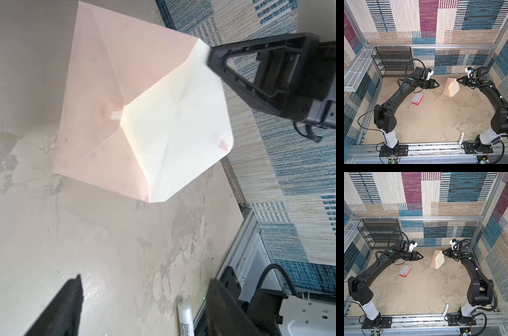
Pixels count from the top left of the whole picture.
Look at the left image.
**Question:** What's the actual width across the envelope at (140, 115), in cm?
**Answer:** 17.4 centimeters

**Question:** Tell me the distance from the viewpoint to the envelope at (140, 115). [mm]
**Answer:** 219 millimeters

